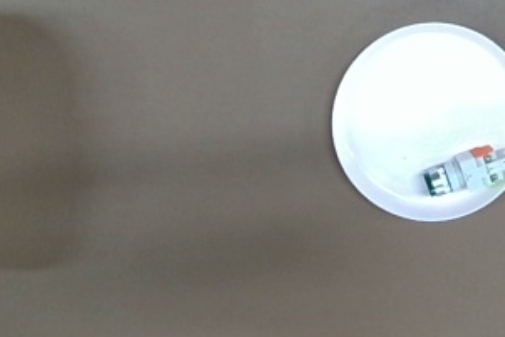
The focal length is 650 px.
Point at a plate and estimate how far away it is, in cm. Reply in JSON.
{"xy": [432, 91], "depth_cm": 60.9}
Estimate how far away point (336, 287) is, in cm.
64.6
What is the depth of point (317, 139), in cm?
62.5
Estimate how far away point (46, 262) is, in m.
0.657
